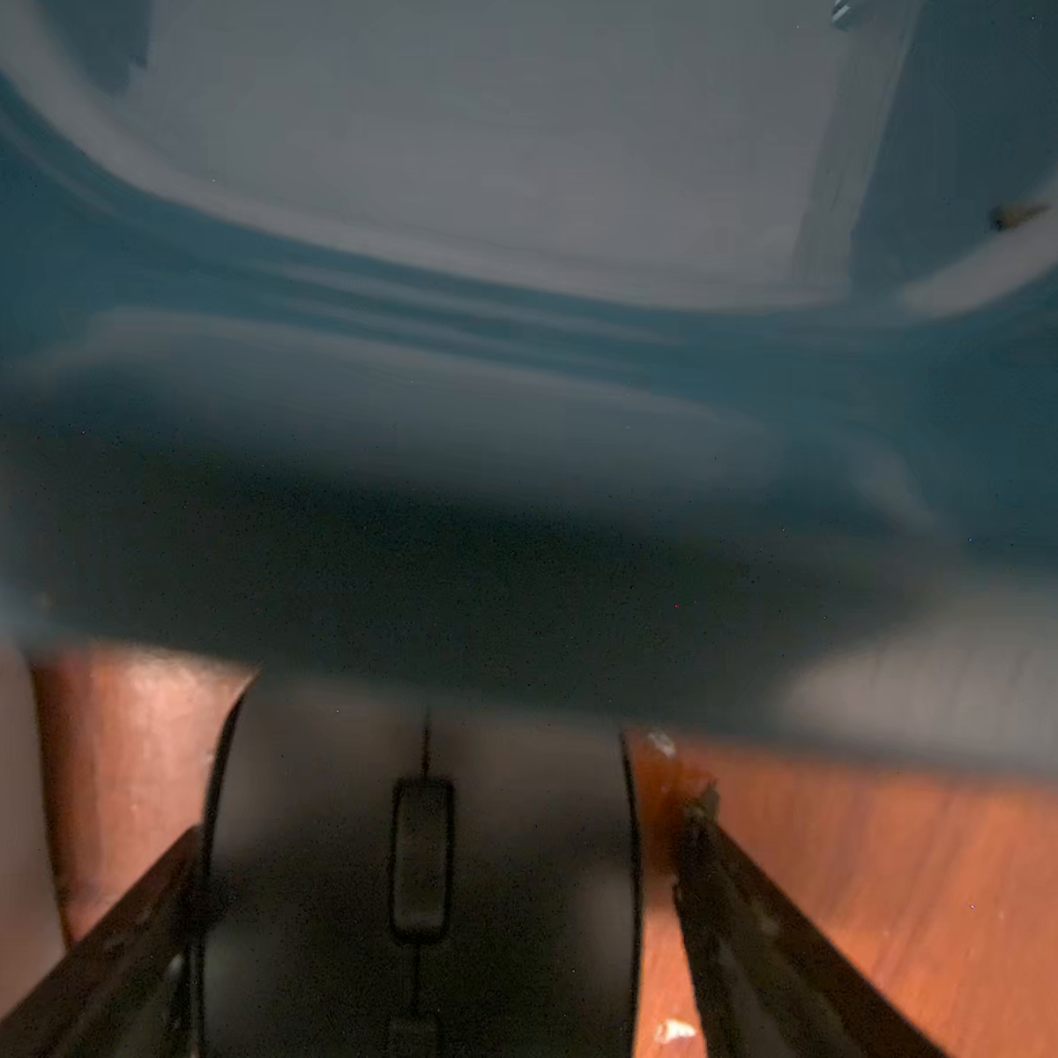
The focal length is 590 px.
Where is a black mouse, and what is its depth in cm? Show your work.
Location: (420, 857)
Endpoints: (200, 868), (637, 868)
Size in the image = 637 - 200 = 437 px
Real size ~ 5.3 cm
Distance = focal length * real size / size in the image = 590 * 5.3 / 437 = 7.2 cm
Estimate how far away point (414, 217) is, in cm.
7.0
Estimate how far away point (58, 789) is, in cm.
9.0
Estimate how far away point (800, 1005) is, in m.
0.06
